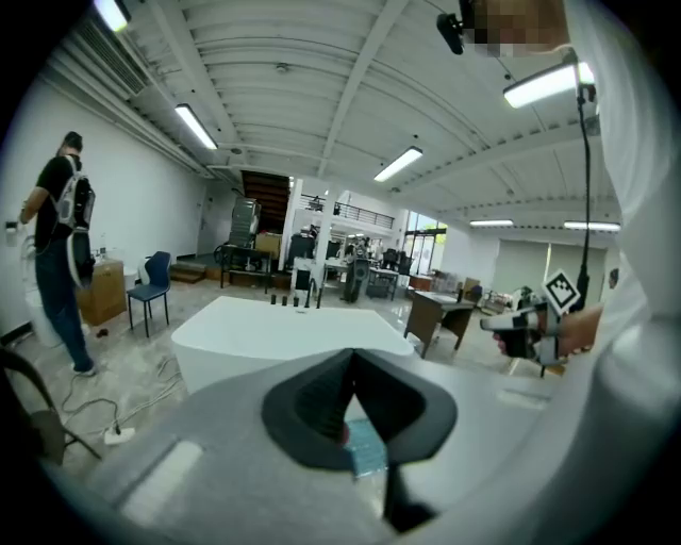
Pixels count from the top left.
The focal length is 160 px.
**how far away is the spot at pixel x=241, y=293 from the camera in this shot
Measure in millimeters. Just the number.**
2768

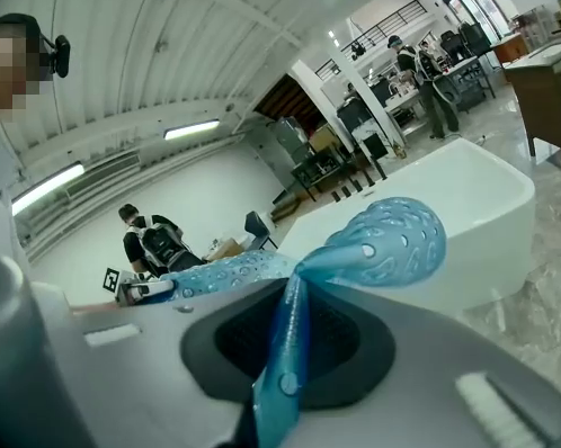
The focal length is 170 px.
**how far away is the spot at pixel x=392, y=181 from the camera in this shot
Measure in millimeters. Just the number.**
954

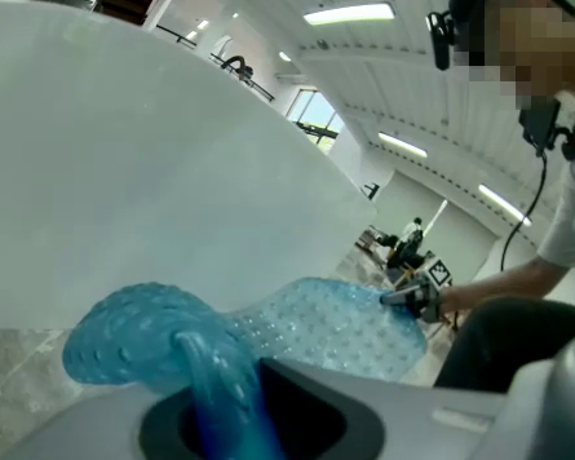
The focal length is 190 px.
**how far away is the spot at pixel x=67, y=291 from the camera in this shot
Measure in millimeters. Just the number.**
202

